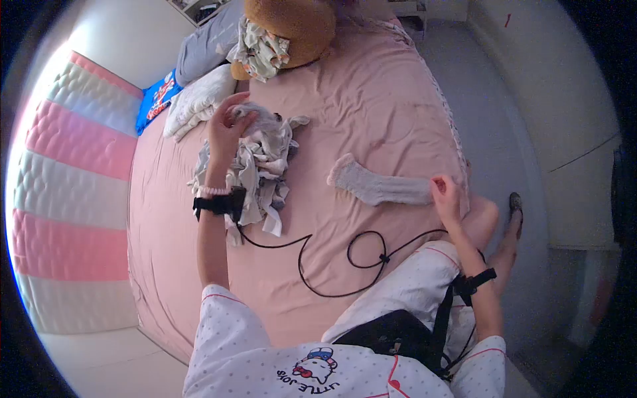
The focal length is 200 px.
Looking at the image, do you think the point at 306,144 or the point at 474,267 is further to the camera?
the point at 306,144

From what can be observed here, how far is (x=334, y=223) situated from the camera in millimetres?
527

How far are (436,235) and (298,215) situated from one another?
1.207 ft

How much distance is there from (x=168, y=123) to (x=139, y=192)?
0.47 meters

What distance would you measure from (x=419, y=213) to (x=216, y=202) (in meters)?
0.46

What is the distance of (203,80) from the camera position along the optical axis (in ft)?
2.35

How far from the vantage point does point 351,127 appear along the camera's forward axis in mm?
557

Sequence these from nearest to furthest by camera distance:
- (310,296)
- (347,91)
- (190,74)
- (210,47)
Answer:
(310,296) → (347,91) → (210,47) → (190,74)

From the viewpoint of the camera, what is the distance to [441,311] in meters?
0.33

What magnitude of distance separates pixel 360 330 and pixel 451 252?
0.26 meters

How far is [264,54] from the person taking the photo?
512mm

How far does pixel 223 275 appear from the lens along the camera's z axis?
351mm

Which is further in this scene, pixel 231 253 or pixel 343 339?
pixel 231 253

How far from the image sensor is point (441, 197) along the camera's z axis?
1.219 feet

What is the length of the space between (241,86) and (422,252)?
87.3 centimetres

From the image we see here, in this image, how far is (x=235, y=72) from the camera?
600 millimetres

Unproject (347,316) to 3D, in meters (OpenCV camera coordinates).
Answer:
(0.069, 0.271, 0.399)

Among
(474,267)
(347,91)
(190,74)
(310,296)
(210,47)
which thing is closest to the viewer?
(474,267)

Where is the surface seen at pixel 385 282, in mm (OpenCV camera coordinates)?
(157, 199, 424)

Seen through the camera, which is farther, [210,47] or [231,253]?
[210,47]

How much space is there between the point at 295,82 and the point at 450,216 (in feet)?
2.05

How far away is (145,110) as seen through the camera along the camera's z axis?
3.182 ft

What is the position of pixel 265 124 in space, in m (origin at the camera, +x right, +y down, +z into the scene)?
(-0.089, -0.125, 0.334)
